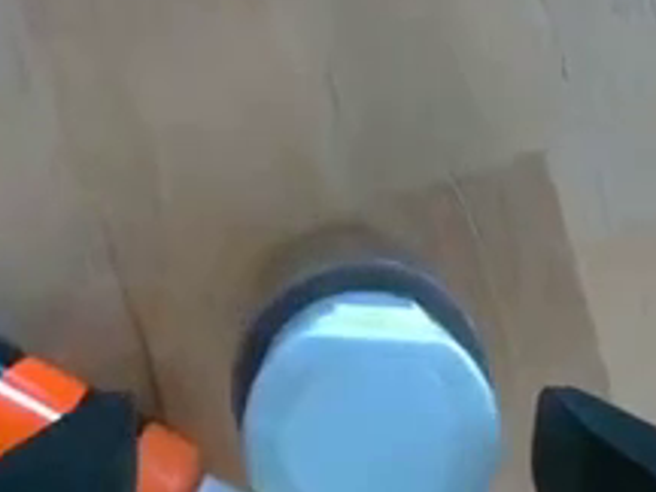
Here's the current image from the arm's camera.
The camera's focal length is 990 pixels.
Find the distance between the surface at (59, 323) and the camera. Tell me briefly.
The surface at (59, 323) sits about 20.2 centimeters away.
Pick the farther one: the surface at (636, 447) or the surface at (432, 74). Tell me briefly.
The surface at (432, 74), by depth.
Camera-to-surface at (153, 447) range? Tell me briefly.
Estimated at 18.0 centimeters.
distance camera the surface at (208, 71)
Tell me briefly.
About 19.8 centimeters.
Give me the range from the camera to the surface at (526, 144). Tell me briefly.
I'd estimate 19.9 centimeters.
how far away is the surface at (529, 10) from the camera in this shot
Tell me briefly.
It's roughly 19.7 centimeters from the lens.
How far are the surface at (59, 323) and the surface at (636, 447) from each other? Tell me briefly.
The distance is about 14.0 centimeters.
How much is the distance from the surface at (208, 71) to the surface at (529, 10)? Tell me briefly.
Estimated: 6.4 centimeters.
